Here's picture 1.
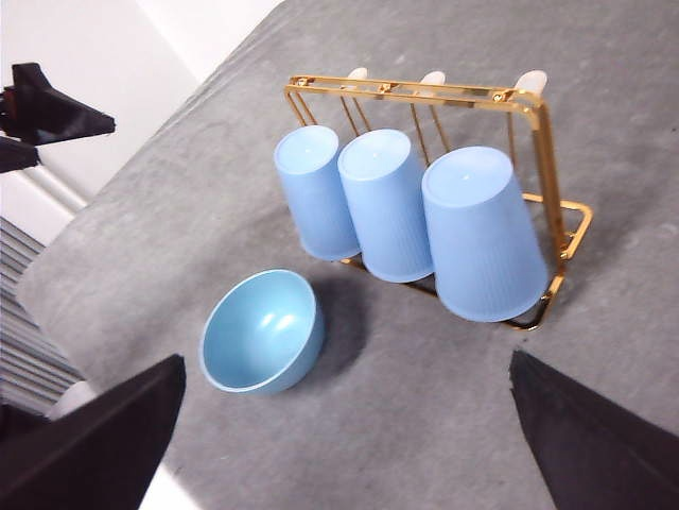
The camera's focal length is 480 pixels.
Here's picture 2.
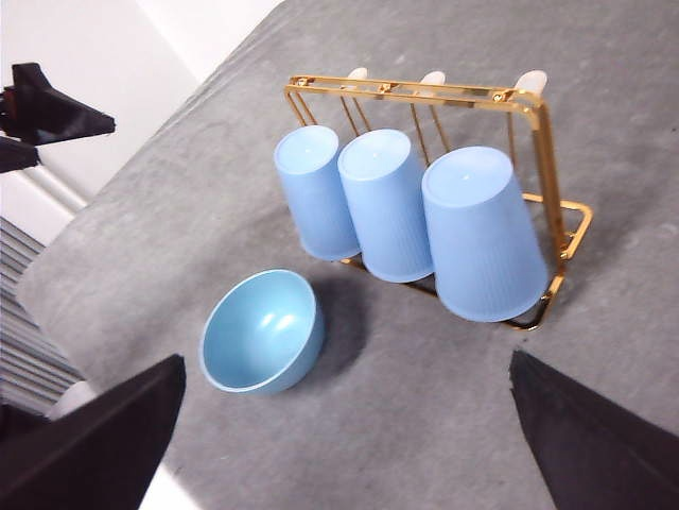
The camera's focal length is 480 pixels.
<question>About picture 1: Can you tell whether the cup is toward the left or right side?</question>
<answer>right</answer>
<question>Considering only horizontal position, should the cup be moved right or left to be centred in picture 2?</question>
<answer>left</answer>
